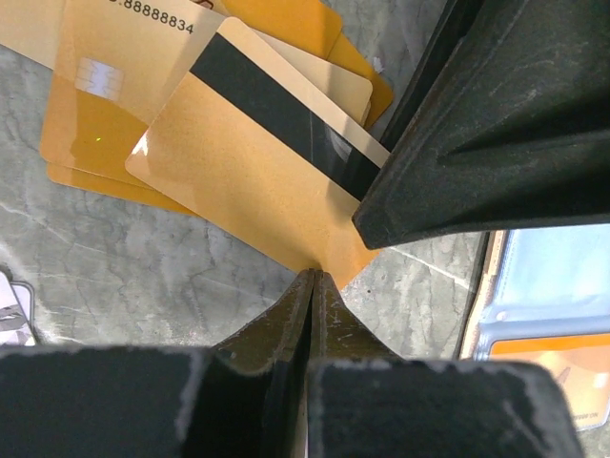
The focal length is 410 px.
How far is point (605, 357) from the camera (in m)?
0.208
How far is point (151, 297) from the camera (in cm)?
13.7
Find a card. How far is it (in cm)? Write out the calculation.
Pixel: (267, 172)
Endpoints: (233, 234), (327, 97)
Apparent size = √((327 - 233)² + (234 - 97)²) = 166 px
True size ≈ 5.2 cm
Distance from the camera = focal length · true size / apparent size = 410 · 5.2 / 166 = 12.8 cm
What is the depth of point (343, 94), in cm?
13.3
